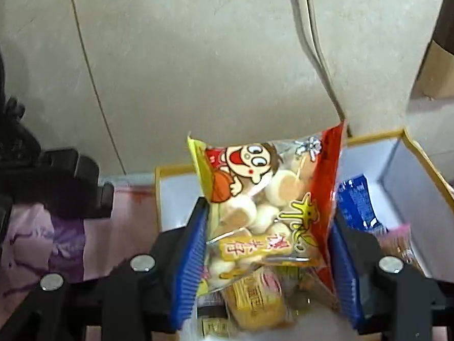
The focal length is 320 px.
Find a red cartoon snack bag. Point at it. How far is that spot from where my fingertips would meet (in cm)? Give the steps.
Where the fingertips would meet: at (264, 207), depth ≈ 13.1 cm
Red cartoon snack bag: at (269, 195), depth ≈ 11.1 cm
Forward = object depth − fingertip depth = 11.1 − 13.1 = -2.0 cm
Right of the fingertips ≈ 0.2 cm
Down from the fingertips ≈ -1.0 cm
Total distance = √(forward² + right² + down²) = √((-2.0)² + 0.2² + (-1.0)²) = 2.2 cm
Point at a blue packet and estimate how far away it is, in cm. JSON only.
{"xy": [355, 204], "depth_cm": 40.2}
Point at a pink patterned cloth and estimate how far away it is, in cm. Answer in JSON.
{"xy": [42, 243], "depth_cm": 34.8}
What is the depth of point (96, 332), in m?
0.278
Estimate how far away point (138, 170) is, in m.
0.470
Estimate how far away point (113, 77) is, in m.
0.354
